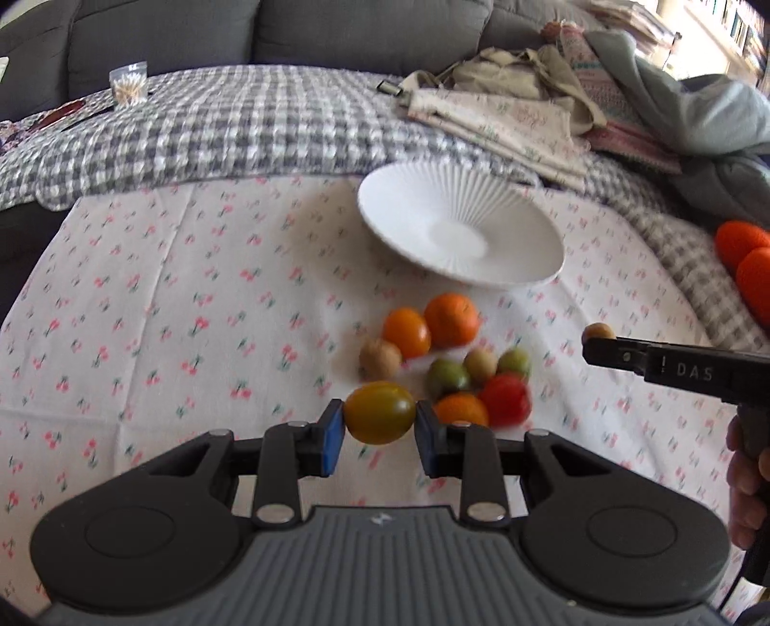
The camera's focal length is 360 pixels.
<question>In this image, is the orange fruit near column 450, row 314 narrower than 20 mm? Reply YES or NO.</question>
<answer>NO</answer>
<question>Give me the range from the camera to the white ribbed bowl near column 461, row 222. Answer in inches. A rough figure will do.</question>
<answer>15 in</answer>
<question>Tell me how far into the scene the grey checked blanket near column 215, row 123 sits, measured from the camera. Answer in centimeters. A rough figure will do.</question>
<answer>37 cm</answer>
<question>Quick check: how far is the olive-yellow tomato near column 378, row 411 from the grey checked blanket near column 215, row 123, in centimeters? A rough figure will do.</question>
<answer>43 cm</answer>
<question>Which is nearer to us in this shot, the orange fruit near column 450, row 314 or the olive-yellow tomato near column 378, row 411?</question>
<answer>the olive-yellow tomato</answer>
